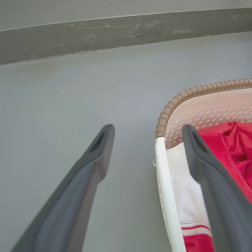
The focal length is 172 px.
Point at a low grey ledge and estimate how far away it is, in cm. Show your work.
Position in the image: (93, 38)
Endpoints: (111, 17), (115, 47)
Span in the image = sqrt((115 - 111)^2 + (47 - 17)^2) = 30 px
Physical span: about 6.7 cm
Depth = focal length * physical span / span in the image = 172 * 6.7 / 30 = 38.4 cm
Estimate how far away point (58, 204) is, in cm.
6.1
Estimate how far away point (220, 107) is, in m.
0.238
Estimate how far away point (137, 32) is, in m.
0.382
